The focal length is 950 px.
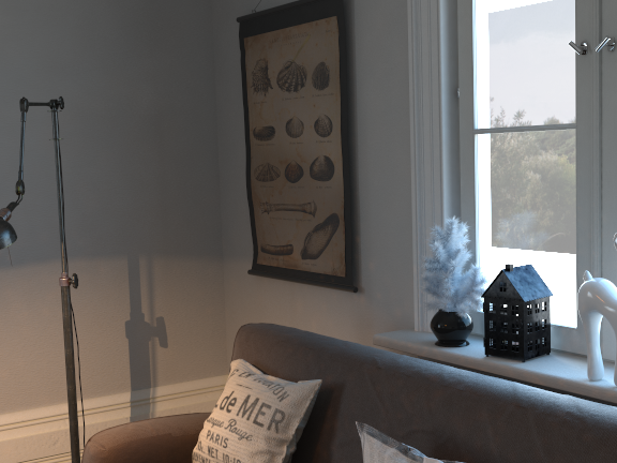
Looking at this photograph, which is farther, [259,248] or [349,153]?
[259,248]

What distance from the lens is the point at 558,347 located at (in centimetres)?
291

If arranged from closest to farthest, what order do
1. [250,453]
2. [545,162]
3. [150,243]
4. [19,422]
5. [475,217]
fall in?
[250,453] < [545,162] < [475,217] < [19,422] < [150,243]

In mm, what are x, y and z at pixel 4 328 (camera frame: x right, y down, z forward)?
(-1284, 410, 3957)

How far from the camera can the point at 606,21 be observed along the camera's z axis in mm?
2688

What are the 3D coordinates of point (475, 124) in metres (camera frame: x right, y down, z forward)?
(0.54, -0.35, 3.15)

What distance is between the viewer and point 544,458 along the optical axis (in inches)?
83.0

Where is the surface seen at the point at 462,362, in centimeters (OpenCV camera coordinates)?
(47, 40, 293)

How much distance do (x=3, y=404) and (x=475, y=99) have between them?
7.64ft

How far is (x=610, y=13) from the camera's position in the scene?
8.78 feet

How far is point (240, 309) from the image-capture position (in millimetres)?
4435

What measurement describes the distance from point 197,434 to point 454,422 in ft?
3.44

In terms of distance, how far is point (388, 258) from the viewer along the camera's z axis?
11.5 ft

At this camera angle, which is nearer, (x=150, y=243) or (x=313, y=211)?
(x=313, y=211)

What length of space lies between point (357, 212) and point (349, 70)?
537 mm

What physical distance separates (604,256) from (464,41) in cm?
87

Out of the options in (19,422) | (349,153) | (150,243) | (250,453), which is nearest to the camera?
(250,453)

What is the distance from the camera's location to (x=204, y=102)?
4.44 meters

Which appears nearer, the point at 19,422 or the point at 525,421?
the point at 525,421

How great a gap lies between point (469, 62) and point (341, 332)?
1.21 metres

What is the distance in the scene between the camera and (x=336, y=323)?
3.80 m

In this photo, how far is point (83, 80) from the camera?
13.5ft

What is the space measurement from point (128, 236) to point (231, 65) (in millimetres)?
906
